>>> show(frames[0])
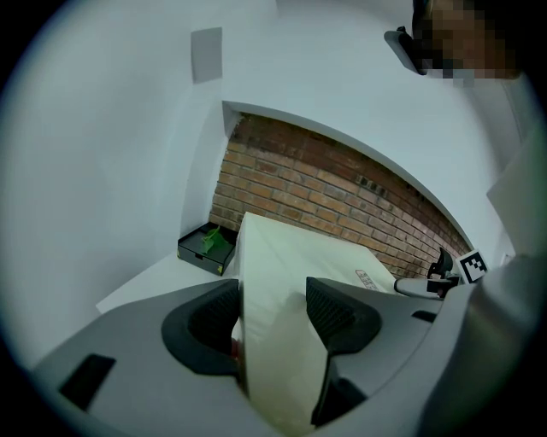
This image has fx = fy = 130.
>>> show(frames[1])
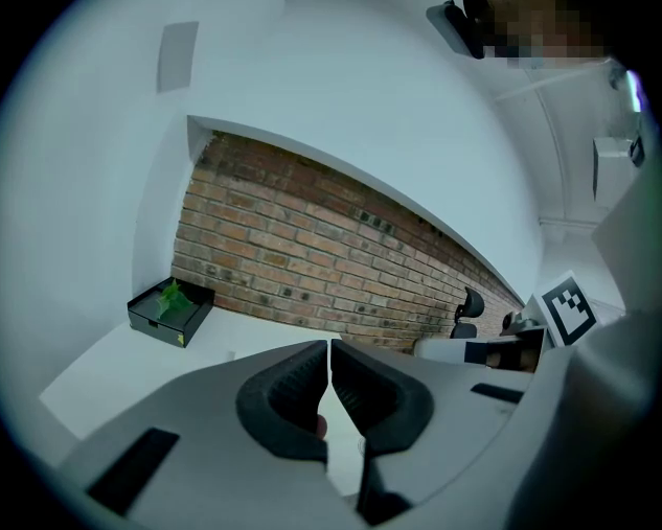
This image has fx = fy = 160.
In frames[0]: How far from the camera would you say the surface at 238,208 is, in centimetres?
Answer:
Roughly 68.3 cm.
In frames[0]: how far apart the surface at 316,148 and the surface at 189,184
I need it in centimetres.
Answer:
I'd say 62.5 cm.
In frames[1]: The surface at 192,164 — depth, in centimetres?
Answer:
Its depth is about 43.5 cm.
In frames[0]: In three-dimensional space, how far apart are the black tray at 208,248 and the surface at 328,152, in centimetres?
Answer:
The distance is about 70.7 cm.
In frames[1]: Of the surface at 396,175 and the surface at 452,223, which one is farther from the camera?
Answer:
The surface at 452,223 is deeper.
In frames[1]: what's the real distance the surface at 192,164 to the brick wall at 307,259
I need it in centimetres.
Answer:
Estimated: 62.8 cm.
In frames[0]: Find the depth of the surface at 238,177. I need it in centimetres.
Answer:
That's 65.0 cm.
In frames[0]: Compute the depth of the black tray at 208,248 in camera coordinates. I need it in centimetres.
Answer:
It's about 44.3 cm away.
